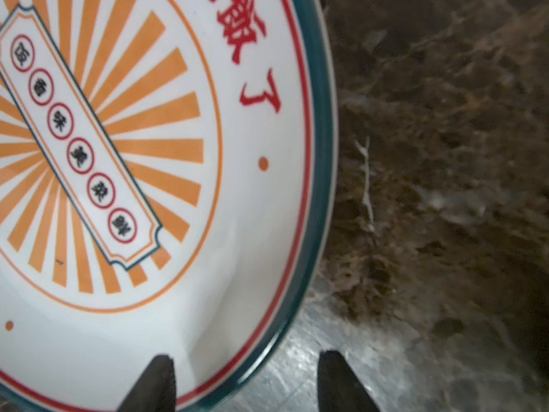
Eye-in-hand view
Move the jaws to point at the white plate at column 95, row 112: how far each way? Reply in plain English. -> Pointing the fingers straight at the white plate at column 95, row 112 calls for a shift of 2.0in to the left and 2.1in up.
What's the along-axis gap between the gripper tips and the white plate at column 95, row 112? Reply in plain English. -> In the gripper's forward direction, the gap from the tips to the white plate at column 95, row 112 measures 2.1in.
